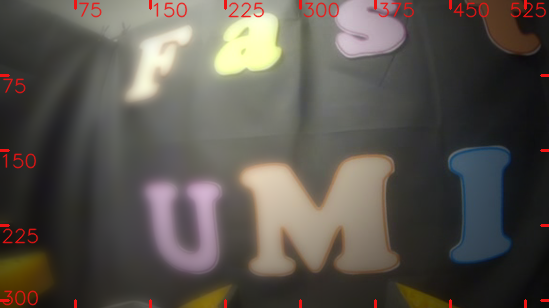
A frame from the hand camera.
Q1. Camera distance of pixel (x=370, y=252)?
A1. Approx. 24.3 in.

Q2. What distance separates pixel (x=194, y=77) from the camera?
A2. Approx. 33.8 in.

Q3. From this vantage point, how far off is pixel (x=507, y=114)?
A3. Approx. 21.7 in.

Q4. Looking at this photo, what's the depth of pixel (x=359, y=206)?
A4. Approx. 25.2 in.

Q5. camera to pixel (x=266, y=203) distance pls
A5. Approx. 28.1 in.

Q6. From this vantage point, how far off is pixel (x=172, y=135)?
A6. Approx. 33.7 in.

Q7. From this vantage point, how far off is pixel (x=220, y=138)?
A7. Approx. 31.1 in.

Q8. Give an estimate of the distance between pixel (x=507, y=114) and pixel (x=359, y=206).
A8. Approx. 17.1 in.

